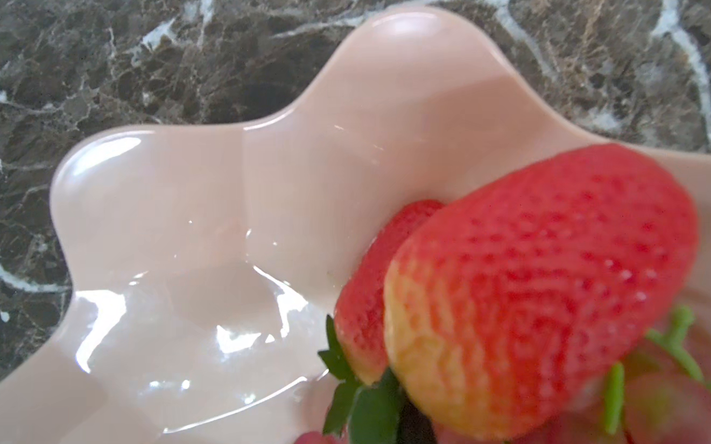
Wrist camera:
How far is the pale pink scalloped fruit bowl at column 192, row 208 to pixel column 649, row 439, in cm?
13.0 centimetres
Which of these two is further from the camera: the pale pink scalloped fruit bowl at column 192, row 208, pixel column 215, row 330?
pixel column 215, row 330
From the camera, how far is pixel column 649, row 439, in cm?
7.0 centimetres
